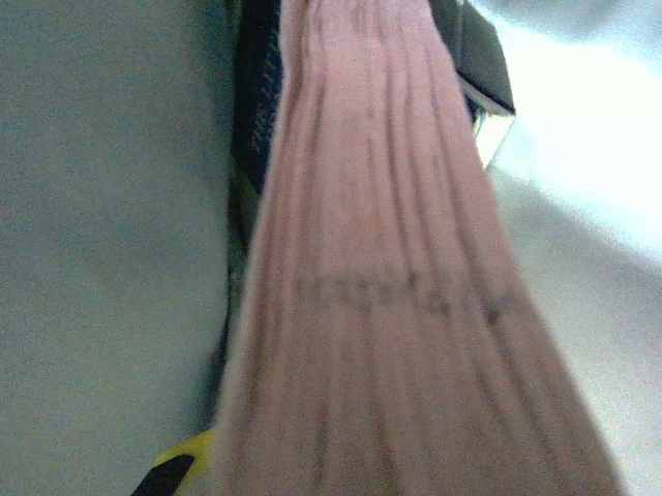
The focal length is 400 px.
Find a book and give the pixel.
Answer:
[392, 288]

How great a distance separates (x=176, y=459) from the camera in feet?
0.206
